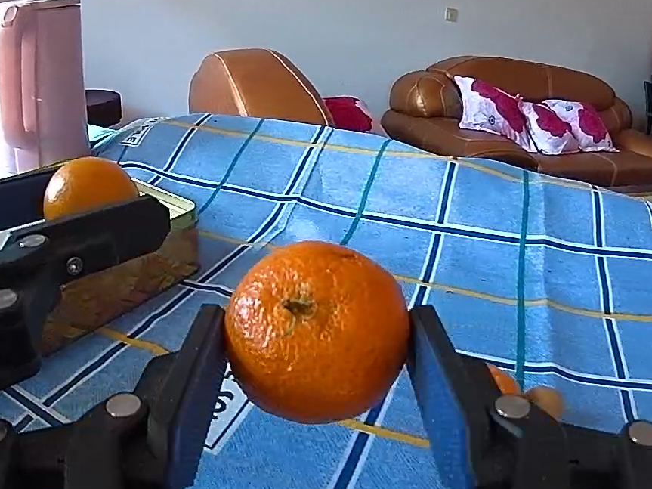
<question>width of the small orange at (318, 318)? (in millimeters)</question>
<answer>approximately 44mm</answer>
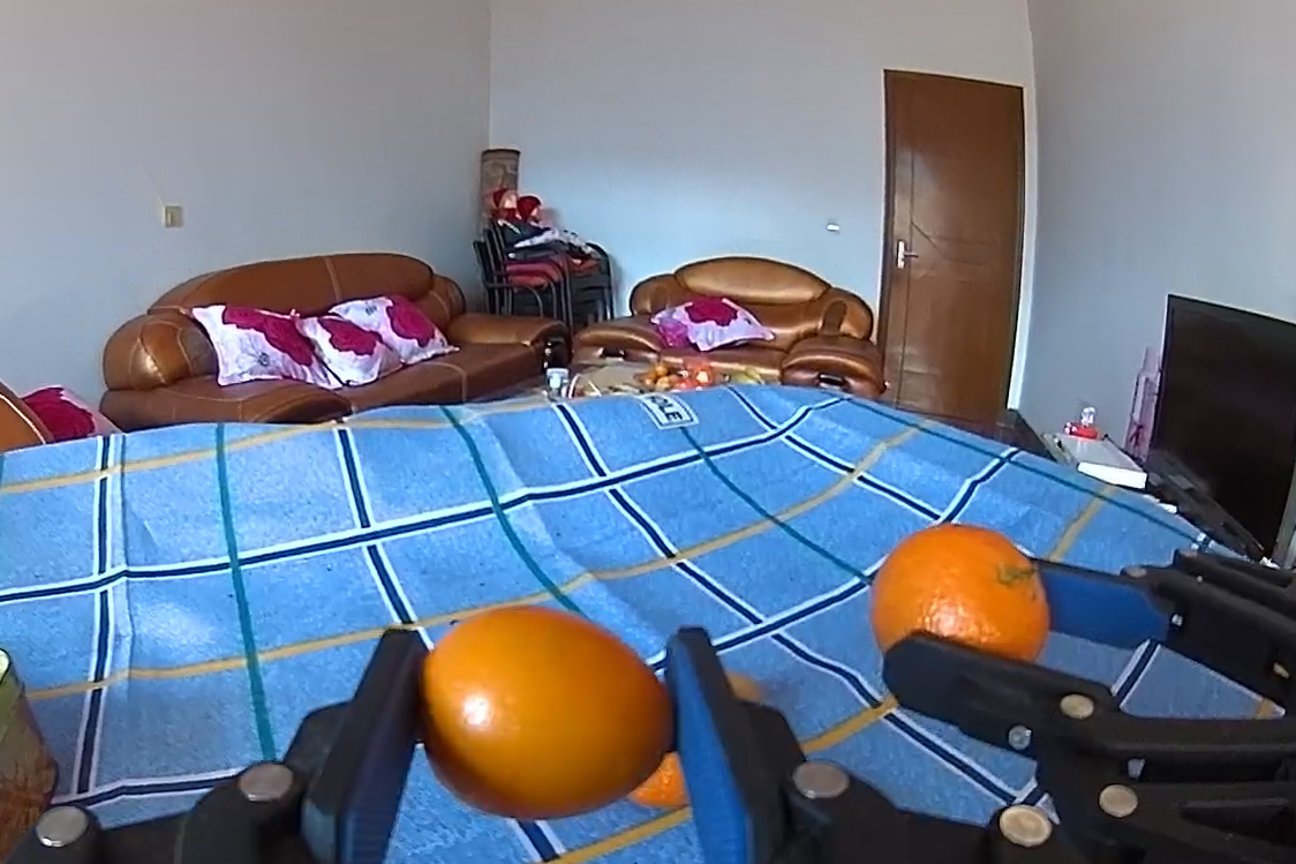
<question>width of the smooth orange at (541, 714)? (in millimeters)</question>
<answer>approximately 37mm</answer>
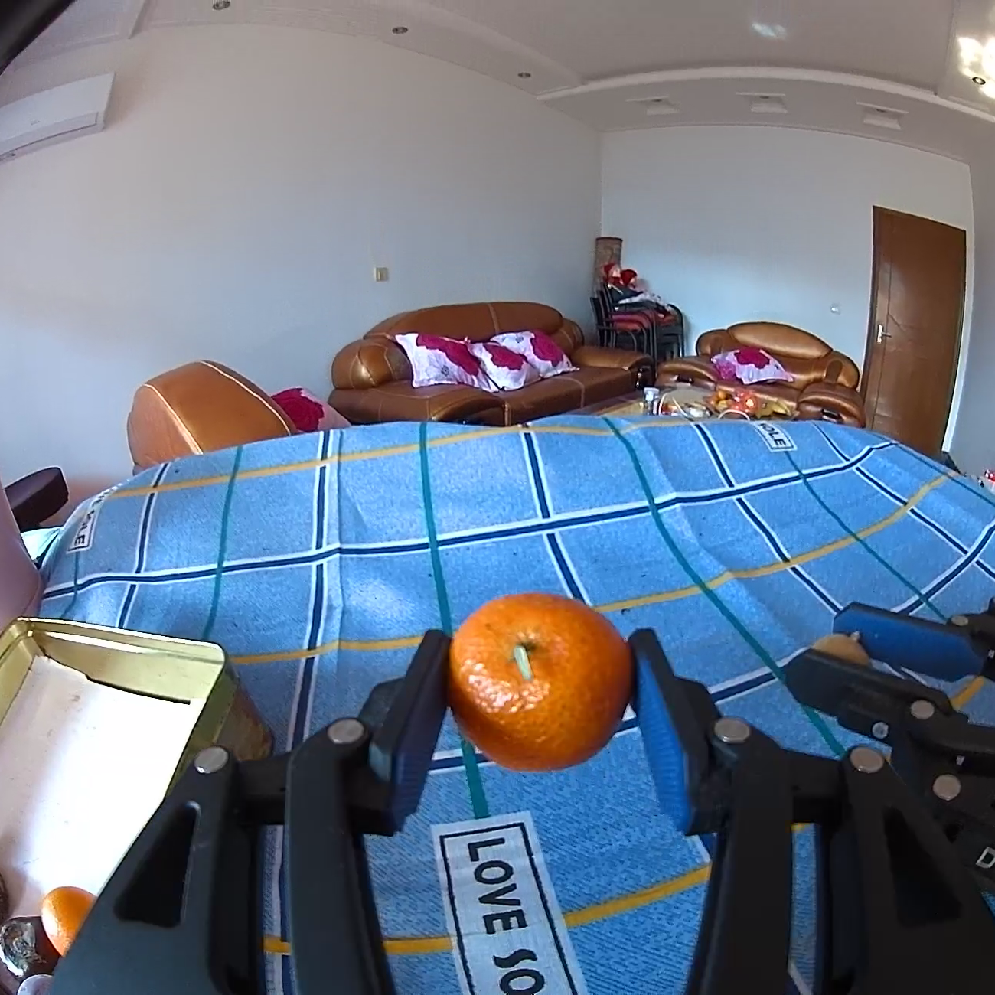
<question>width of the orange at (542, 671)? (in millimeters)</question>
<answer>approximately 42mm</answer>
